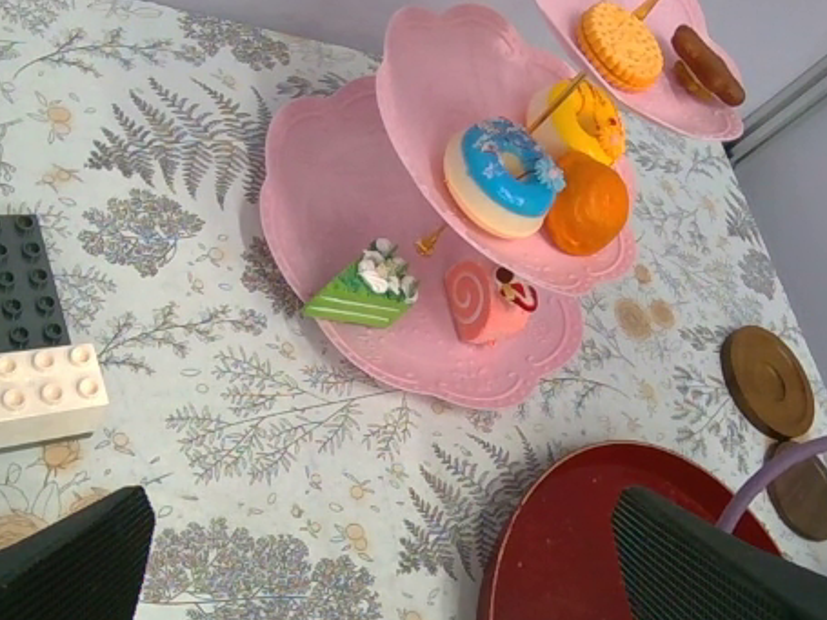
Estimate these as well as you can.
Operator: Which is further off, the fern-printed cloth or the pink three-tier stand?
Robot: the pink three-tier stand
Operator: What distance separates the green cake slice from the camera? Roughly is fine.
Robot: 47 cm
Operator: Hey, how wide's the blue-iced donut? Roughly is fine.
Robot: 7 cm
Operator: Could you check which is nearer to the camera, the pink roll or the brown biscuit at 707,66?
Robot: the brown biscuit
Operator: Which is closer to the camera if you compare the orange cake and the round biscuit at 620,44?
Robot: the round biscuit
